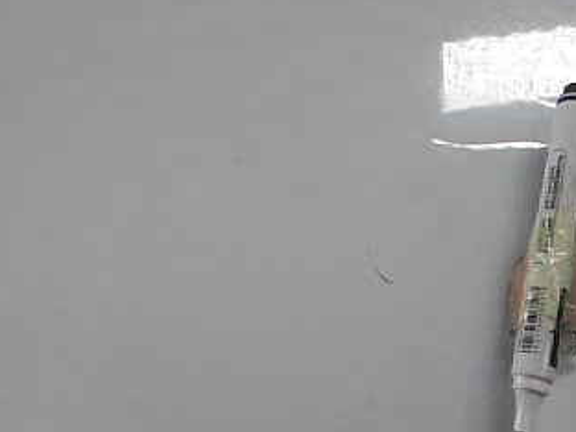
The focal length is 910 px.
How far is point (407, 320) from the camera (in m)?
0.34
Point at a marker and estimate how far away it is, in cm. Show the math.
Location: (551, 253)
Edge pixels: (520, 264), (573, 274)
Span in the image = sqrt((573 - 520)^2 + (274 - 264)^2) = 54 px
Real span ≈ 1.8 cm
Depth = focal length * real span / span in the image = 910 * 1.8 / 54 = 30.3 cm
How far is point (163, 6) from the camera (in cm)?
39.7
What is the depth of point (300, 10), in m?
0.39
